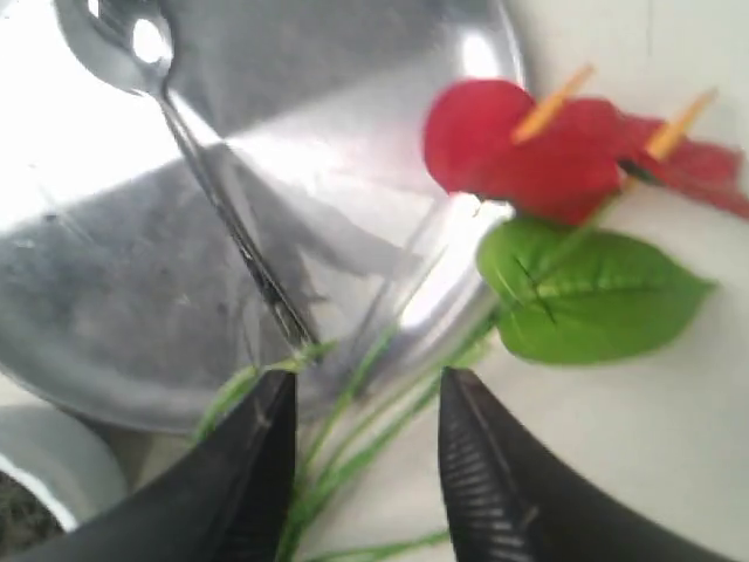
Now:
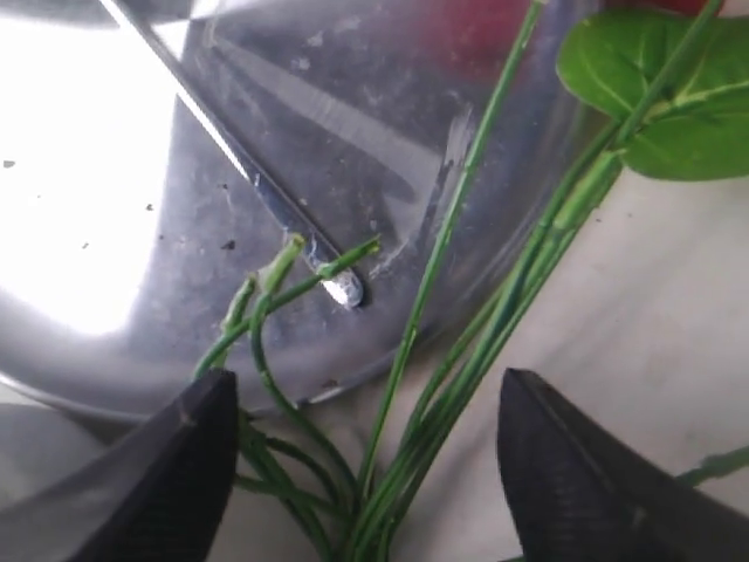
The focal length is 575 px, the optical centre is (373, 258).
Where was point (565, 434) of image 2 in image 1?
on the gripper
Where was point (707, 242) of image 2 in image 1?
[559, 369]
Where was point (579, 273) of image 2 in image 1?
hidden
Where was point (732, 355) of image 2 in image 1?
[558, 443]
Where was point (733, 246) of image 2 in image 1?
[574, 374]
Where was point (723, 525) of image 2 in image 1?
on the gripper
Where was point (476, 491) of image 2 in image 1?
[378, 510]
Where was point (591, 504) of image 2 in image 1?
on the gripper
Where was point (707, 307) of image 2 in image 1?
[550, 410]
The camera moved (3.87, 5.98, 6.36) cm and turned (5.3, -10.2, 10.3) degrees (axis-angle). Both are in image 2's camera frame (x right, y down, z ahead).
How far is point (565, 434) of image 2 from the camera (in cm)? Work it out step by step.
In image 1: it moves with the camera, so can't triangulate
Depth by eye ≈ 9.0 cm
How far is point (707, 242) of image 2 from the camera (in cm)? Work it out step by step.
In image 1: (559, 369)
Lens distortion: small
With the camera's turn undone = (559, 369) rotated by (-5.3, 10.2, -10.3) degrees = (710, 388)
Disparity in y = 388 - 242 = 146 px
Pixels from centre = 388 - 258 = 130 px
Depth = (focal length · move down - pixels from centre · move ahead) / disparity = (575 · 5.98 - 130 · 6.36) / 146 = (3438.5 - 826.8) / 146 = 2611.7 / 146 = 17.9 cm
